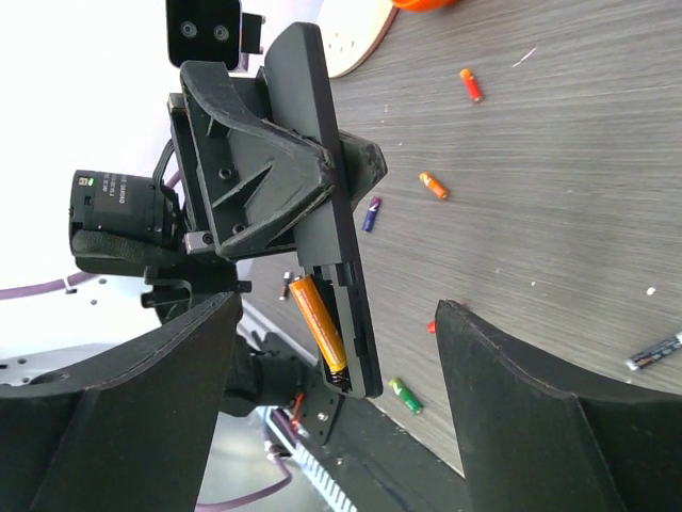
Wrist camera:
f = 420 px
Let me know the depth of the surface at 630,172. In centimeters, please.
Close to 29.6cm.
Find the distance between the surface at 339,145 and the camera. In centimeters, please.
Looks like 16.0cm.
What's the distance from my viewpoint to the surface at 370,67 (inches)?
I'd say 22.7in.
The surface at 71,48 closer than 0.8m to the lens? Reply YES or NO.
YES
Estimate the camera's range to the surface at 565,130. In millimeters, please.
I'd say 340mm.
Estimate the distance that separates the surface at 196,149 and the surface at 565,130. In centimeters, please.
My estimate is 29.3cm.
